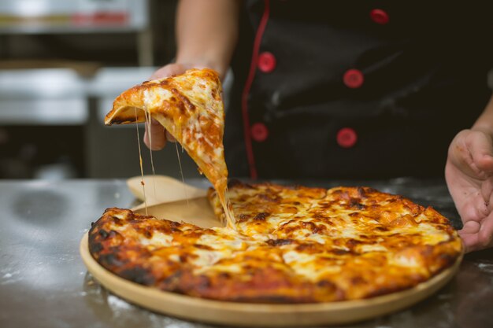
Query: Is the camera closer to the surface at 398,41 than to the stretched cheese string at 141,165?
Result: Nope.
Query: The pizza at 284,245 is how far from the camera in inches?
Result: 27.4
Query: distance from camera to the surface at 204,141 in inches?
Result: 29.6
